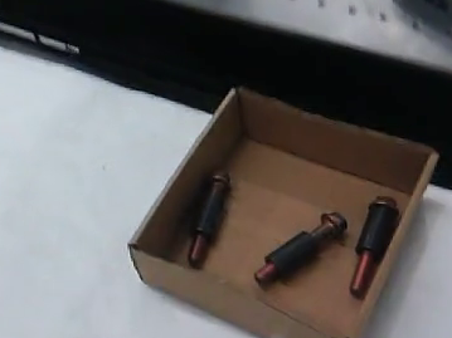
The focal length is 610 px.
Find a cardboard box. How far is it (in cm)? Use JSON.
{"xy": [299, 165], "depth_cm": 47.3}
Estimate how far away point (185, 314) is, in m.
0.413
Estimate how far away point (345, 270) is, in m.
0.418
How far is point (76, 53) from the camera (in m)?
0.594
